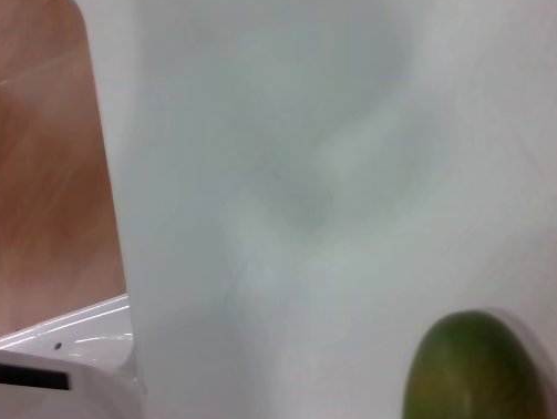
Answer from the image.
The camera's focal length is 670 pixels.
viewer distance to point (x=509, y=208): 24.1 centimetres
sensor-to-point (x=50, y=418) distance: 58.9 centimetres
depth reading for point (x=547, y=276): 23.1 centimetres
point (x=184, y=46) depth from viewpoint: 30.4 centimetres
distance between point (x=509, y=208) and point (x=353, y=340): 7.5 centimetres
